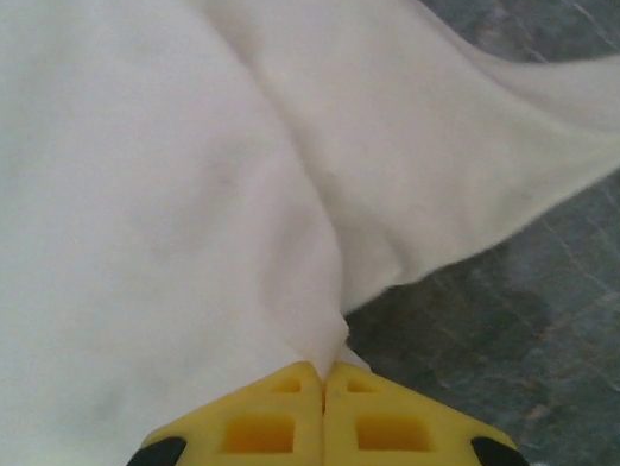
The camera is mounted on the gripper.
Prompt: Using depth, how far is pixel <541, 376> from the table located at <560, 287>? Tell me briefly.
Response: It comes to 2.3 cm.

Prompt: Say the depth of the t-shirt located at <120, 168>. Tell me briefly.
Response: The camera is 13.8 cm from the t-shirt located at <120, 168>.

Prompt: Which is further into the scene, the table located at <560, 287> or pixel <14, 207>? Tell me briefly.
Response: Probably pixel <14, 207>.

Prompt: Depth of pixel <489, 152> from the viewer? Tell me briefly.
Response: Roughly 11.0 cm.

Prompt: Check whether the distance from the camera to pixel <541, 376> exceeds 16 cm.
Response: No

